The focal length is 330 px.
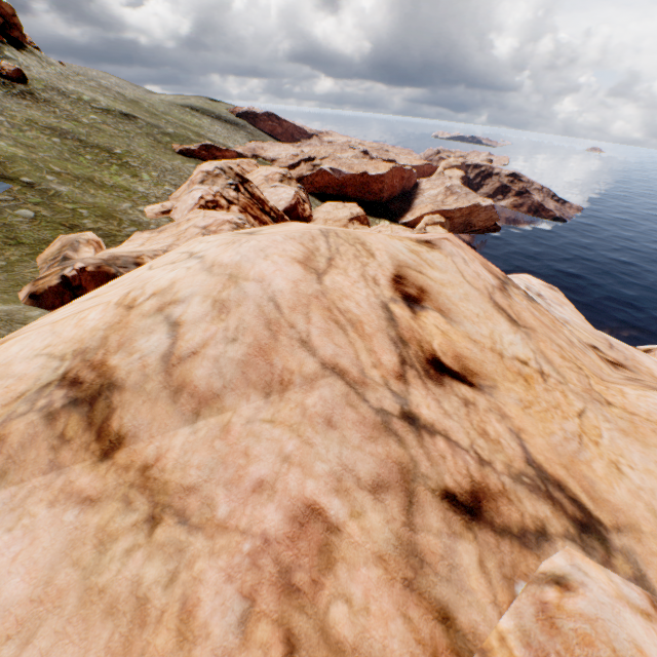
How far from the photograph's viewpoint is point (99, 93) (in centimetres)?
6606

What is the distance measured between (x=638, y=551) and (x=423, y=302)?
153 inches

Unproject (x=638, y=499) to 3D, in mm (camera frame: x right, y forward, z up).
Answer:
(3638, 3861, -2009)

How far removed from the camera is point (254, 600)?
240 cm

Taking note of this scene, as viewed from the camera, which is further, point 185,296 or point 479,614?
point 185,296

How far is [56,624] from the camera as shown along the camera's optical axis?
7.61 ft

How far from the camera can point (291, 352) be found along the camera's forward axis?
3928 mm

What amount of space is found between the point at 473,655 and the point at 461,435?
5.97 feet

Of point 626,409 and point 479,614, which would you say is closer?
point 479,614

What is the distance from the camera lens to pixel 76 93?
59.5 m

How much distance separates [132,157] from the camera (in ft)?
163

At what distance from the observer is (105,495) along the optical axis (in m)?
2.95

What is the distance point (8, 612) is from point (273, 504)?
197 centimetres

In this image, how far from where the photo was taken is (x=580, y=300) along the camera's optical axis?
2269 inches

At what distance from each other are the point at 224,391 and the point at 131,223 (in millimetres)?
38594

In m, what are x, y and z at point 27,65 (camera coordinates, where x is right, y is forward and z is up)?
(-51.96, 56.66, 45.41)

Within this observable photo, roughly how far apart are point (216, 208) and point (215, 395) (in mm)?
40295

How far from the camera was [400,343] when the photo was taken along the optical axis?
4688mm

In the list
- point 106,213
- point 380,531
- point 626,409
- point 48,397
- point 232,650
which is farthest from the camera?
point 106,213

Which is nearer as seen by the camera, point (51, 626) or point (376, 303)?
point (51, 626)

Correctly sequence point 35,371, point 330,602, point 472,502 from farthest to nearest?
point 35,371 > point 472,502 > point 330,602

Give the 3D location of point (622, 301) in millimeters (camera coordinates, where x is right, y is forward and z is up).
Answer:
(52516, 58656, 4857)

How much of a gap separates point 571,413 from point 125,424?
19.5 ft
